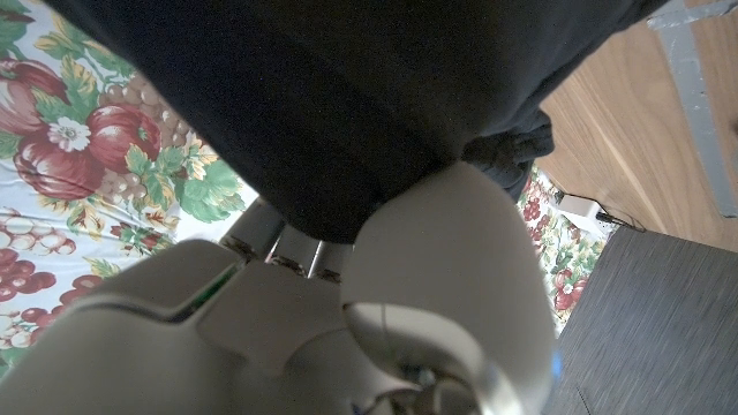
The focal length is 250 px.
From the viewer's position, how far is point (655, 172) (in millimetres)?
415

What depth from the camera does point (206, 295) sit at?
6.2cm

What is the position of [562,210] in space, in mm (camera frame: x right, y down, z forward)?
(536, -9, 691)

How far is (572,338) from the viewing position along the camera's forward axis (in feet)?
5.23

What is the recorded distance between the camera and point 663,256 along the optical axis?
4.670 ft

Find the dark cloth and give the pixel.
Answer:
(345,104)

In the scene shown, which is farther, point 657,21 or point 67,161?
point 67,161

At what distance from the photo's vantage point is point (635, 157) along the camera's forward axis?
0.40 metres

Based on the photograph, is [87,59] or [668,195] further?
[668,195]

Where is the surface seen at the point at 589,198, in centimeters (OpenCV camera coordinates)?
(57.5, -3.5, 65.0)

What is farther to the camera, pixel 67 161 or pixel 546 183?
pixel 546 183

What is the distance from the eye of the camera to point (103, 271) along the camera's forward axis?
1.047 ft

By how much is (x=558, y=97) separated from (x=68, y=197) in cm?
62.8

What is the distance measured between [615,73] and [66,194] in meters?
0.63

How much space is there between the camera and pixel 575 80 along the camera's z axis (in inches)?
12.54

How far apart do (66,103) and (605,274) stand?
227.9 cm

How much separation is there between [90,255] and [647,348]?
2.19 metres

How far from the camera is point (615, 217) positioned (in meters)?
0.68
